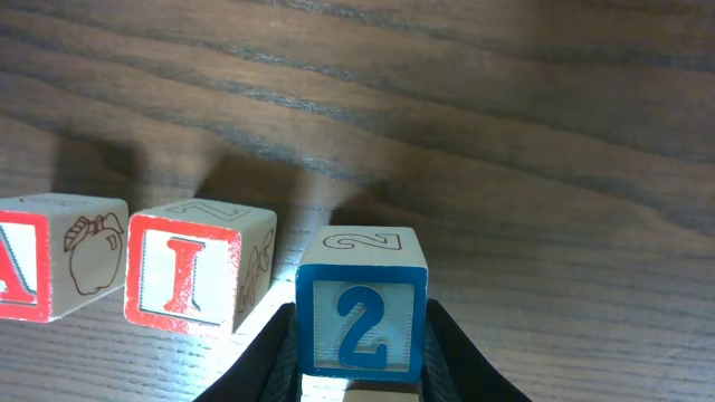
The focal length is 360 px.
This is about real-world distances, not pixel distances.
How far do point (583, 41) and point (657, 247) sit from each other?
6.6 cm

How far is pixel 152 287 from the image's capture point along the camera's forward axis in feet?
0.299

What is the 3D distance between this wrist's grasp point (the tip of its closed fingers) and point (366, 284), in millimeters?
23

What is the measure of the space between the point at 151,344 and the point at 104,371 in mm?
22

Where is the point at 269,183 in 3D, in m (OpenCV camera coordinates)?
(-0.027, -0.005, 0.116)

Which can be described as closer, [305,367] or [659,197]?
[305,367]

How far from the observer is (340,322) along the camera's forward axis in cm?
8.1

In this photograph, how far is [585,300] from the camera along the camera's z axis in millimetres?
113

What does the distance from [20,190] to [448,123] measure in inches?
5.74

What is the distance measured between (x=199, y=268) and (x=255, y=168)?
39 mm

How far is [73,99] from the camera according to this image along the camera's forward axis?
0.119 m

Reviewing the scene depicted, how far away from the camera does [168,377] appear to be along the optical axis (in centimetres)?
12.8

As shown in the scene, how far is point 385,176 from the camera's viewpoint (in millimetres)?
113

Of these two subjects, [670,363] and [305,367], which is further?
[670,363]

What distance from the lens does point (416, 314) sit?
79 mm

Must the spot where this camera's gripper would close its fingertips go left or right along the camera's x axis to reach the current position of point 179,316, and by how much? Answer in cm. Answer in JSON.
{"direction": "left", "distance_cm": 4.4}

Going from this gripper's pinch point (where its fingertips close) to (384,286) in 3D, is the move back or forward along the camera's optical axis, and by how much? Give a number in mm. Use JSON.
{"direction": "back", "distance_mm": 17}

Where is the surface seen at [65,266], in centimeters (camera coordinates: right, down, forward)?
(-7.9, 1.8, 9.8)

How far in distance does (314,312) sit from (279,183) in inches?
1.93

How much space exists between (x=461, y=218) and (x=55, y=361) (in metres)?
0.154

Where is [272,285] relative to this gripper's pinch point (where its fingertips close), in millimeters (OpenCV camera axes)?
(-27, -6, 26)

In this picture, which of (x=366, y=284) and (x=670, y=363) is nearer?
(x=366, y=284)

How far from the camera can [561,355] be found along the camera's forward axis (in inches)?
4.54

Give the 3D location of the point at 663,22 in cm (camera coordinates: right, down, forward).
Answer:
(8.7, -5.0, 10.1)

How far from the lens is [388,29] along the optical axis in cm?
10.8
